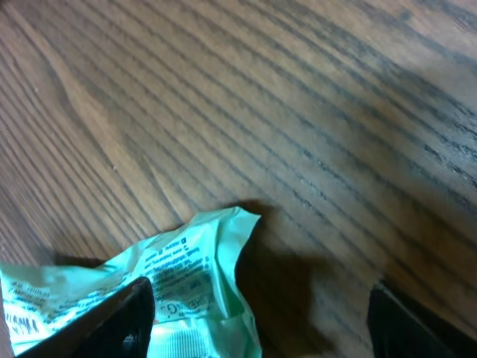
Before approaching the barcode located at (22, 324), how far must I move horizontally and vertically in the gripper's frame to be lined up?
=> left 9.0 centimetres; down 3.0 centimetres
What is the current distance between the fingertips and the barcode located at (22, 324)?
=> approx. 9.5 centimetres
